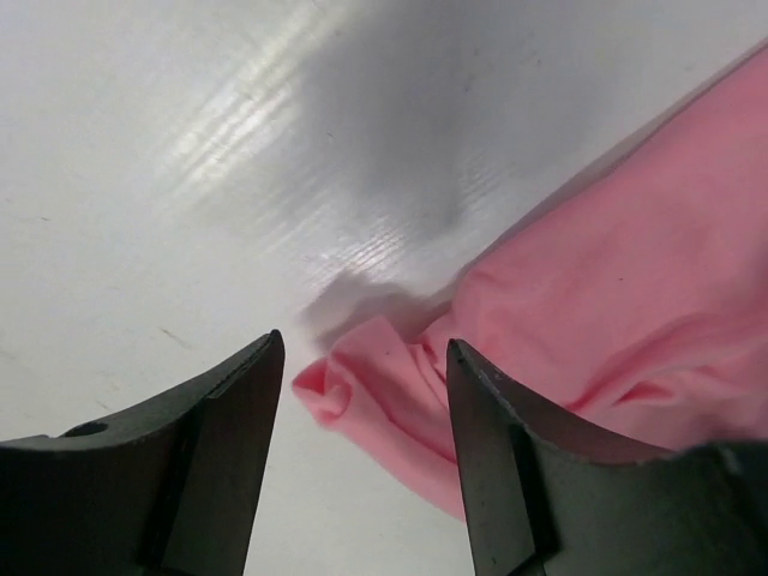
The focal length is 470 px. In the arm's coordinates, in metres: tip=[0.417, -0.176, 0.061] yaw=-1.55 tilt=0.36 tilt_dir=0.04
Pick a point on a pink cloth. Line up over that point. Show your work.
Pink cloth: at (622, 306)
Where the gripper would land: (370, 272)
Gap right in the image ≈ 0.106 m
Gap up in the image ≈ -0.013 m
Image right, in the arm's axes = (cos(yaw), sin(yaw)) = (cos(-1.55), sin(-1.55)) = (0.021, -1.000)
Image up, in the arm's axes = (-sin(yaw), cos(yaw)) = (1.000, 0.021)
Move = gap right · image right + gap up · image up = 0.106 · (0.021, -1.000) + (-0.013) · (1.000, 0.021) = (-0.011, -0.106) m
Goal = tip + move = (0.417, -0.176) + (-0.011, -0.106) = (0.406, -0.282) m
Length of the move = √((-0.011)² + (-0.106)²) = 0.107 m
Lined up already (within 0.02 m)? 0.107 ≥ 0.02, so no
